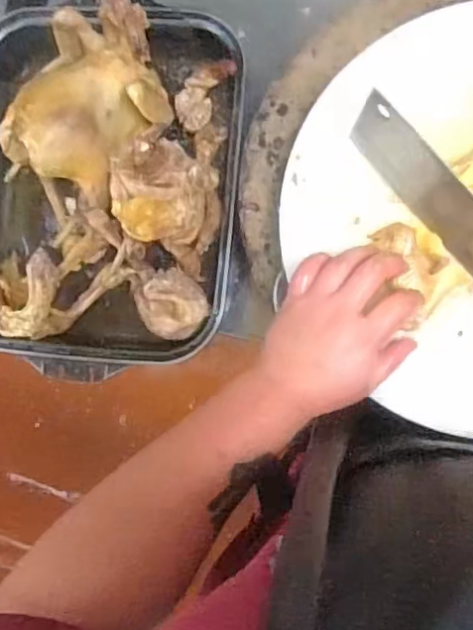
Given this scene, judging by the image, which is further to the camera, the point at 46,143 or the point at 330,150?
the point at 46,143

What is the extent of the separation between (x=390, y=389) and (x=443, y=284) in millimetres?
96

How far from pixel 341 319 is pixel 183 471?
0.517ft

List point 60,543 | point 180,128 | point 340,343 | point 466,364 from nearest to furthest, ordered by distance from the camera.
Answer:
1. point 60,543
2. point 340,343
3. point 466,364
4. point 180,128

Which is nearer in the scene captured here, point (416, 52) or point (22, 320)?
point (416, 52)

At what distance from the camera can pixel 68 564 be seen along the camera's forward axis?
1.261 ft

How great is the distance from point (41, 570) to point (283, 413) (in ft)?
0.617

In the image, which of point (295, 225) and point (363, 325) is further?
point (295, 225)

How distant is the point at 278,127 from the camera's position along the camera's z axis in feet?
1.897

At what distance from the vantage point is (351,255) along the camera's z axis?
460mm

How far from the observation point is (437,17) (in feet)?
1.704

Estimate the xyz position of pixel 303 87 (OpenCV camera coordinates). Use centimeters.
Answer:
(6.5, -21.6, 57.8)

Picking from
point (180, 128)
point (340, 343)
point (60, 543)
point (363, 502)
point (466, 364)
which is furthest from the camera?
point (180, 128)

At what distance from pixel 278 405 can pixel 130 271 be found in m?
0.259

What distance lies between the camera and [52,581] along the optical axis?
0.376 metres

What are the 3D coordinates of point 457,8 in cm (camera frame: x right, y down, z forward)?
(19.2, -26.6, 52.0)

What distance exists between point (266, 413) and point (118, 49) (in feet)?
1.325

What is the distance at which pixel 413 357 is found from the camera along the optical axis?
0.485 m

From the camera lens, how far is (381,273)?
442 mm

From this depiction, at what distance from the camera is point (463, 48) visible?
513mm

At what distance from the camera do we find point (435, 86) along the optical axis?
50.1cm

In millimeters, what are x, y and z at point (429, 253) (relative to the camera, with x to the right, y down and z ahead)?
(162, -52, 494)

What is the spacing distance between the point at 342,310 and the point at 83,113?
0.324m
